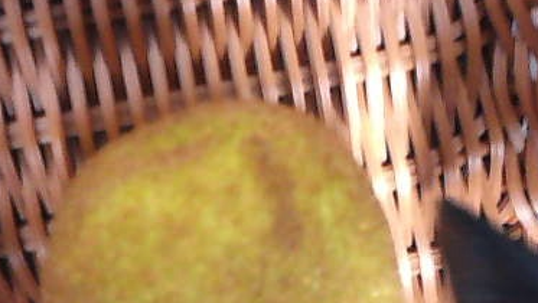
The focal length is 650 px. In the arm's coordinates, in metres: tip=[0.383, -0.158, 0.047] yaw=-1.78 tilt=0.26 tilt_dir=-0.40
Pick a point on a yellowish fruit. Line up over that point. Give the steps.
Yellowish fruit: at (227, 270)
Spot straight below the gripper: (212, 219)
Offset right in the image ≈ 0.000 m
Offset up in the image ≈ 0.005 m (measured parallel to the ground, though from here the point appears below the landing spot)
Image right, in the arm's axes = (cos(yaw), sin(yaw)) = (cos(-1.78), sin(-1.78)) = (-0.208, -0.978)
Image up, in the arm's axes = (-sin(yaw), cos(yaw)) = (0.978, -0.208)
Move = offset right * image right + offset up * image up = 0.000 * (-0.208, -0.978) + 0.005 * (0.978, -0.208) = (0.005, -0.001) m
New position = tip + move = (0.383, -0.158) + (0.005, -0.001) = (0.388, -0.159) m
Distance to move = sqrt(0.005^2 + (-0.001)^2) = 0.005 m
Lined up already (within 0.02 m)? 0.005 < 0.02, so yes
